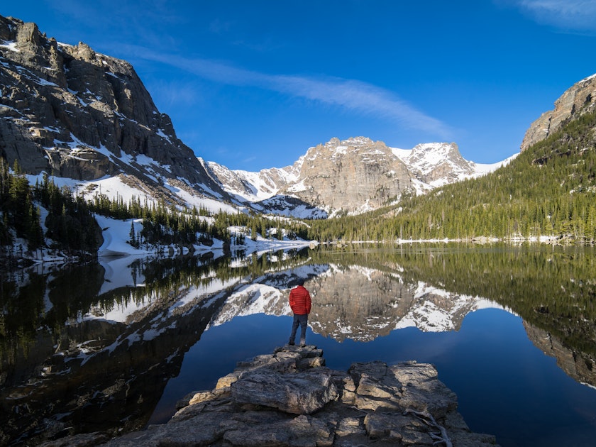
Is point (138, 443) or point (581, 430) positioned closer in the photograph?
point (138, 443)

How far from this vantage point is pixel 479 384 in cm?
1052

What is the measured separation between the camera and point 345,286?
32366 mm

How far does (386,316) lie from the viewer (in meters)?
20.5

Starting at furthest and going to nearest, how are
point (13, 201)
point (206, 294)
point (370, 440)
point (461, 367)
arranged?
point (13, 201), point (206, 294), point (461, 367), point (370, 440)

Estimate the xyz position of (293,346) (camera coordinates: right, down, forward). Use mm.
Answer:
(-209, 5248, 13713)

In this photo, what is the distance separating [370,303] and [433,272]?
18.4 m

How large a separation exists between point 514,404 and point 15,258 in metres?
80.2

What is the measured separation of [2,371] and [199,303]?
13.5m

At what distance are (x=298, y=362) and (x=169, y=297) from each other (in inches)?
740

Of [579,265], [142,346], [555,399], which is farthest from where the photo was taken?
[579,265]

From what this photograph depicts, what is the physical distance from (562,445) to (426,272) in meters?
34.3

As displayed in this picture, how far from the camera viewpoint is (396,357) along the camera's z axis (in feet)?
45.4

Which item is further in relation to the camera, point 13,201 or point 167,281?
point 13,201

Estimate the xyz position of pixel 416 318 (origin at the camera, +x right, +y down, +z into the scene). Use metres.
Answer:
(7.23, 5.80, 19.86)

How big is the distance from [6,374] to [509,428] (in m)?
16.1

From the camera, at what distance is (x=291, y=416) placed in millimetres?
7334

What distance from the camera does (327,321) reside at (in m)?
19.8

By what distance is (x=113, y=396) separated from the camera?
992 cm

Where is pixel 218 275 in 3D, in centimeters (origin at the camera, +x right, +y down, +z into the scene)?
(-1068, 706, 4316)

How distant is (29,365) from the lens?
12.3m

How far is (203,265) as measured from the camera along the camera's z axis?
6012 cm
